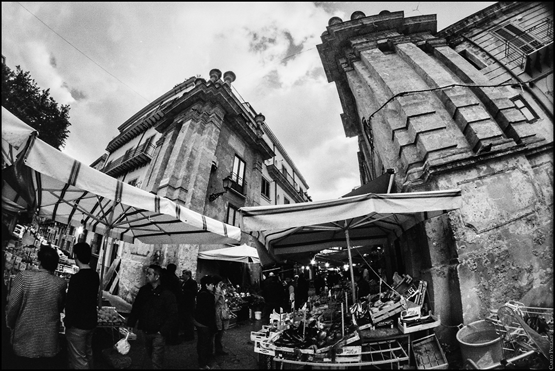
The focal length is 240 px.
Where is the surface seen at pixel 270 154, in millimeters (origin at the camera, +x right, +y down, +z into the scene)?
(-541, -2358, 17812)

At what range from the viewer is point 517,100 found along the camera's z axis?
7121mm

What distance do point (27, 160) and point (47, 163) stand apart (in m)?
0.16

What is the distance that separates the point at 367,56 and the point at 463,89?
3.79 meters

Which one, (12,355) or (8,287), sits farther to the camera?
(8,287)

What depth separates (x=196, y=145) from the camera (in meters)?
11.9

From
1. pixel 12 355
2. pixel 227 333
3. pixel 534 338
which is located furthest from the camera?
pixel 227 333

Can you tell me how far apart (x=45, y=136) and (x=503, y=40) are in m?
19.8

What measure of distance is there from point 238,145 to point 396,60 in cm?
968

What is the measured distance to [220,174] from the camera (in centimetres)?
1285

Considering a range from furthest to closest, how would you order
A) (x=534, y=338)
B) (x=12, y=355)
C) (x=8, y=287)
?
(x=8, y=287), (x=534, y=338), (x=12, y=355)

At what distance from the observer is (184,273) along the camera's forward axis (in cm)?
591

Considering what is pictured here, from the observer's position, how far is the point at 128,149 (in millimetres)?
17438

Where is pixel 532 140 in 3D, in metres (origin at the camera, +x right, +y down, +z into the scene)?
(6.19, -1.10, 5.77)

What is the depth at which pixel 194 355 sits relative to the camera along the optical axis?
197 inches

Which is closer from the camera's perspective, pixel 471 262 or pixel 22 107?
pixel 471 262

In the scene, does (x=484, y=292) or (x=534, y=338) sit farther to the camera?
(x=484, y=292)

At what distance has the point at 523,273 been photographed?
15.0 feet

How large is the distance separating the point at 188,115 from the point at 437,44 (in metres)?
11.6

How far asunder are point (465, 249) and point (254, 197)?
11601 millimetres

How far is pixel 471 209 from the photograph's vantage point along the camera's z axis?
4996 mm

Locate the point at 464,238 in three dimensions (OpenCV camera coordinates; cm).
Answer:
(377, 108, 480)

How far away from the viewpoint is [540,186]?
5238mm
